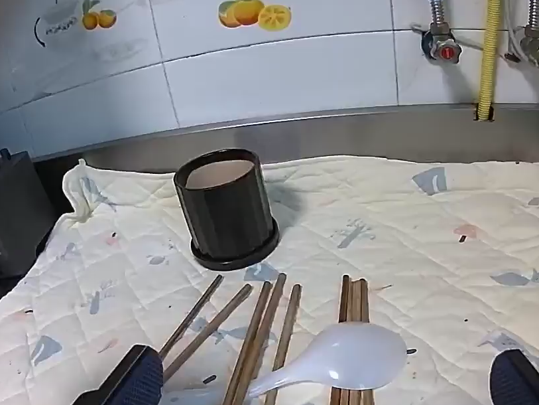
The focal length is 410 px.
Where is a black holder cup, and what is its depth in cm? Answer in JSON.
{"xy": [221, 189], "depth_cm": 42.1}
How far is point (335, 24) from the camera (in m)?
0.49
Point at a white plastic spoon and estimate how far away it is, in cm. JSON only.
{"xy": [346, 354], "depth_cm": 35.0}
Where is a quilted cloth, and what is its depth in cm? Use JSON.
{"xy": [479, 261], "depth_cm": 43.0}
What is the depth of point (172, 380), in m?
0.35
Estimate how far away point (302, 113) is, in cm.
56.6
